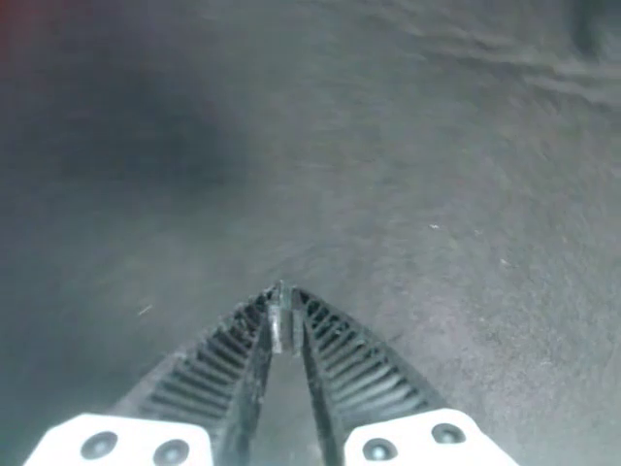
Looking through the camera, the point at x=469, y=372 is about 18.5 centimetres away.
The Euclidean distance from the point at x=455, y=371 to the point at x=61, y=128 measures 18.4 centimetres.
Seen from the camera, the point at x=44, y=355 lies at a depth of 17.5 centimetres.
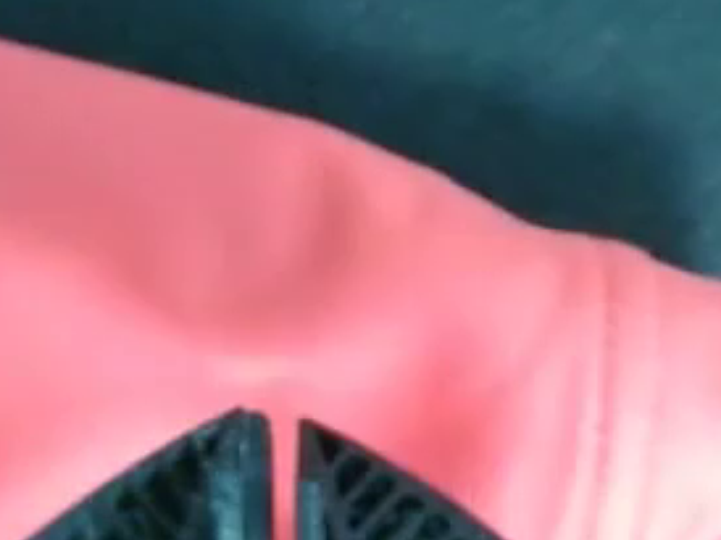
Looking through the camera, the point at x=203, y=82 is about 14.8 centimetres away.
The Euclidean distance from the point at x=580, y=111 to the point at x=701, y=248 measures 2.5 centimetres.
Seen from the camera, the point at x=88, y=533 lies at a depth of 10.5 centimetres.
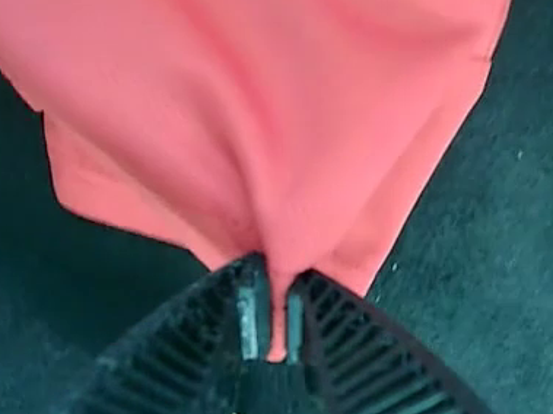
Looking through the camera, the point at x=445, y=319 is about 23.5 centimetres away.
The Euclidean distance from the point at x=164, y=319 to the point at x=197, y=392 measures 1.7 centimetres.
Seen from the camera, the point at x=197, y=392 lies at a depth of 9.8 centimetres.
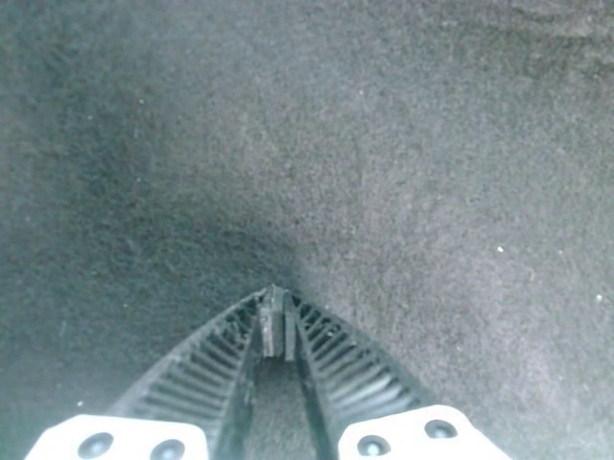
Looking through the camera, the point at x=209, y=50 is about 12.5 centimetres away.
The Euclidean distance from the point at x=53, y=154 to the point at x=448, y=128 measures 11.5 centimetres.
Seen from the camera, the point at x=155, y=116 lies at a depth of 12.4 centimetres.
